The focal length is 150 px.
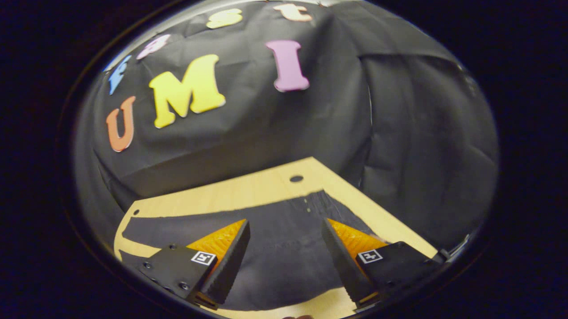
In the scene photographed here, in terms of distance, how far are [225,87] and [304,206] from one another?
575 mm

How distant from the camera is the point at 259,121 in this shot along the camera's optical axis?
0.58 m

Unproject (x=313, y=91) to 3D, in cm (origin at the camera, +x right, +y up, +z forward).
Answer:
(13.3, 36.0, 58.2)

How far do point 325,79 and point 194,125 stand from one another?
64.3 cm

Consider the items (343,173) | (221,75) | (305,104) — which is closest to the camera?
(221,75)

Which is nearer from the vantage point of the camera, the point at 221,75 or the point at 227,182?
the point at 221,75

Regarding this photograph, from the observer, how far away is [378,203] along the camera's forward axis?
0.79m

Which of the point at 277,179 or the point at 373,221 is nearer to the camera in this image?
the point at 373,221

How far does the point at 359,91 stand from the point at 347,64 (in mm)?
182

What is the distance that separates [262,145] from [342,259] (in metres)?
0.59

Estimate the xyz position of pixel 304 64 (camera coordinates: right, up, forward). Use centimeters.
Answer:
(9.1, 50.0, 51.8)

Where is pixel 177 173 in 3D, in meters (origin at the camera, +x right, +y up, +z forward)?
(-0.521, -0.074, 0.554)

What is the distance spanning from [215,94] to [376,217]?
723 mm

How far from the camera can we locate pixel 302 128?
2.121ft

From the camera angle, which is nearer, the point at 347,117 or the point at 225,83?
the point at 225,83

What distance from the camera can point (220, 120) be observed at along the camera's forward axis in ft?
1.74

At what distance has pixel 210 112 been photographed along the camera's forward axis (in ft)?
1.65

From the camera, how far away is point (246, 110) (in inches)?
21.35

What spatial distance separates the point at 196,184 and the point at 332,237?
0.70 metres

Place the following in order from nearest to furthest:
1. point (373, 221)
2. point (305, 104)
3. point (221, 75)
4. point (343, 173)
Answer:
point (373, 221)
point (221, 75)
point (305, 104)
point (343, 173)

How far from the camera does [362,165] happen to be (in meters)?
0.83

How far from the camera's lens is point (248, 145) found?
61.0cm

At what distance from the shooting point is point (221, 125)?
0.54 meters
